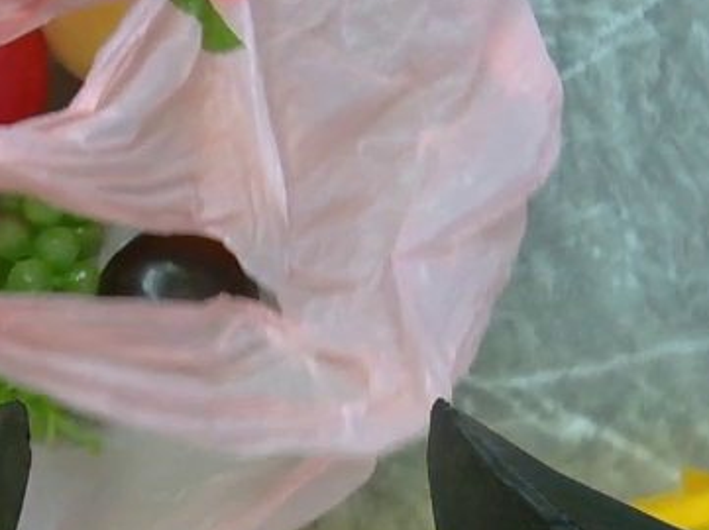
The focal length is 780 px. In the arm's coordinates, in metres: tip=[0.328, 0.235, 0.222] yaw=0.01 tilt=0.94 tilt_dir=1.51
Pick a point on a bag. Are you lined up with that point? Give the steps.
Bag: at (393, 156)
Where the gripper would land if lowered vertically: (212, 409)
Offset right in the picture: about 0.052 m
Offset up in the picture: about 0.072 m
Picture right, in the arm's axes = (cos(yaw), sin(yaw)) = (cos(0.01), sin(0.01)) = (1.000, 0.010)
Picture up, in the arm's axes = (-sin(yaw), cos(yaw)) = (-0.010, 1.000)
Move = offset right * picture right + offset up * picture up = 0.052 * (1.000, 0.010) + 0.072 * (-0.010, 1.000) = (0.051, 0.073) m
Goal = tip + move = (0.328, 0.235) + (0.051, 0.073) = (0.379, 0.308) m
Distance to move = sqrt(0.051^2 + 0.073^2) = 0.089 m
Lined up (within 0.02 m)? 0.089 >= 0.02, so no
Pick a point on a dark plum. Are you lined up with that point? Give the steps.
Dark plum: at (179, 271)
Where the gripper would land if lowered vertically: (212, 409)
Offset right in the picture: about -0.011 m
Offset up in the picture: about 0.049 m
Picture right, in the arm's axes = (cos(yaw), sin(yaw)) = (cos(0.01), sin(0.01)) = (1.000, 0.010)
Picture up, in the arm's axes = (-sin(yaw), cos(yaw)) = (-0.010, 1.000)
Move = offset right * picture right + offset up * picture up = -0.011 * (1.000, 0.010) + 0.049 * (-0.010, 1.000) = (-0.011, 0.049) m
Goal = tip + move = (0.328, 0.235) + (-0.011, 0.049) = (0.317, 0.284) m
Distance to move = sqrt((-0.011)^2 + 0.049^2) = 0.050 m
Lined up (within 0.02 m)? 0.050 >= 0.02, so no
